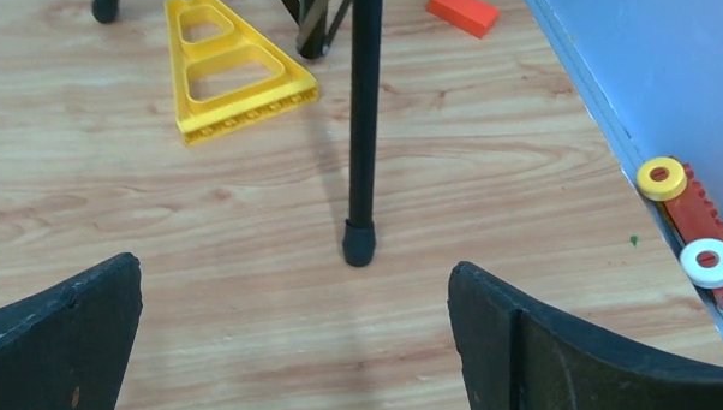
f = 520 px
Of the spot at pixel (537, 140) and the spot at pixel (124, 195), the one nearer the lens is the spot at pixel (124, 195).
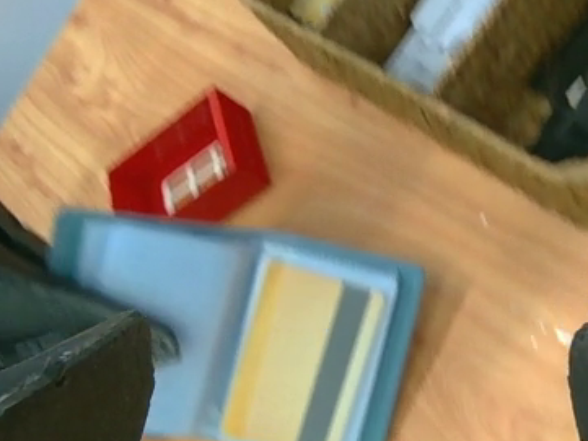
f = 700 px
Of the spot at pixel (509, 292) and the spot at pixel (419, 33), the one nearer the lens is the spot at pixel (509, 292).
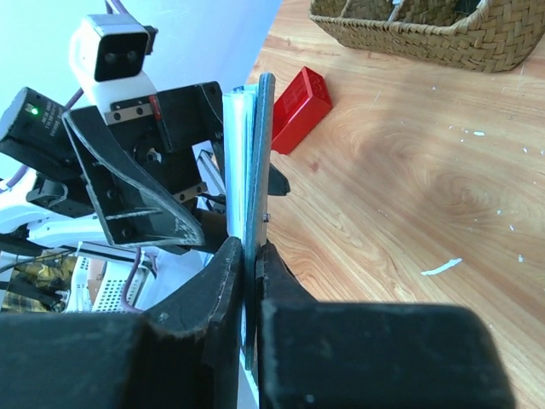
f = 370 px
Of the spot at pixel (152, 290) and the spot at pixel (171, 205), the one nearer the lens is the spot at pixel (171, 205).
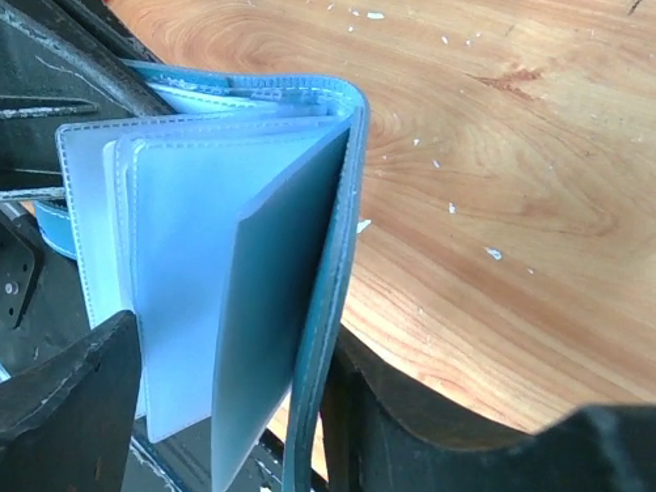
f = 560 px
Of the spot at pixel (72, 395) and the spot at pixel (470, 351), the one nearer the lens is the spot at pixel (72, 395).
